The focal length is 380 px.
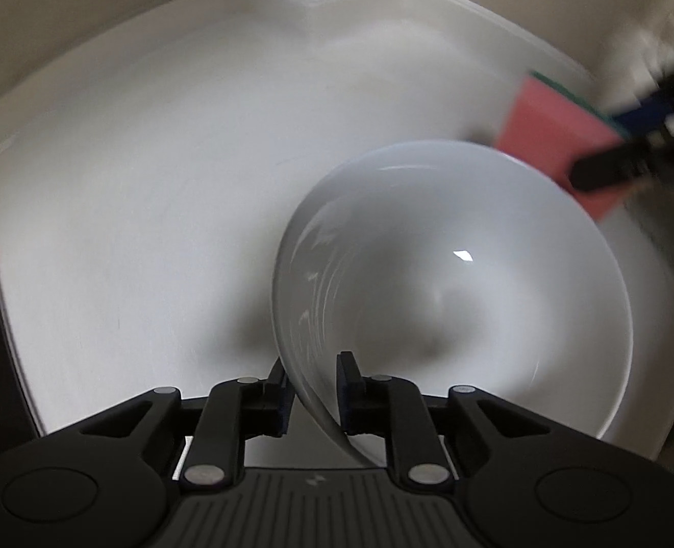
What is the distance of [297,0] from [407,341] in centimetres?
36.6

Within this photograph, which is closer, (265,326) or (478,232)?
(478,232)

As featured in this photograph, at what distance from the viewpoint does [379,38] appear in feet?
1.301

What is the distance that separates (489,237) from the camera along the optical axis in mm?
194

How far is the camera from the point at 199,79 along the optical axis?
35.2cm

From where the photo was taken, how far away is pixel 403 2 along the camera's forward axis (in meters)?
0.393

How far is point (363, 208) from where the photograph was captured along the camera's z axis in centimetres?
18.5

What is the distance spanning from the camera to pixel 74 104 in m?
0.341

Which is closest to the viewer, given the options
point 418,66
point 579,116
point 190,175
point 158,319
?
point 579,116

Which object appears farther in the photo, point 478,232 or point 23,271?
point 23,271

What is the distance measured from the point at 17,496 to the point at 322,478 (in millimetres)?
55

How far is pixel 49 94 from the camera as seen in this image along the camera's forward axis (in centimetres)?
31.8

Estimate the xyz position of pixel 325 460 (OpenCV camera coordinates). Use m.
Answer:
(-0.005, 0.105, 0.201)

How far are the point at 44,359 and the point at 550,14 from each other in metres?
0.542

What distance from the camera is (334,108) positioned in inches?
13.03

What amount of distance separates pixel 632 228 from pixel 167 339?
1.338 ft

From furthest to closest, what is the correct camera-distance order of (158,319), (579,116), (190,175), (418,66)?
(418,66), (190,175), (158,319), (579,116)

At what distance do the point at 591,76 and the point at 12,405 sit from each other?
585mm

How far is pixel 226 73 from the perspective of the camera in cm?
35.6

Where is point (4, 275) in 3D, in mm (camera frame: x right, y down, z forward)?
(-287, 0, 242)

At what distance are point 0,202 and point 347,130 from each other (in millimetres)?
359

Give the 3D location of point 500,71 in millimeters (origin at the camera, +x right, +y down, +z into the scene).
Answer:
(190, -231, 370)

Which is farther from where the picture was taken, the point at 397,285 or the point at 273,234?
the point at 273,234
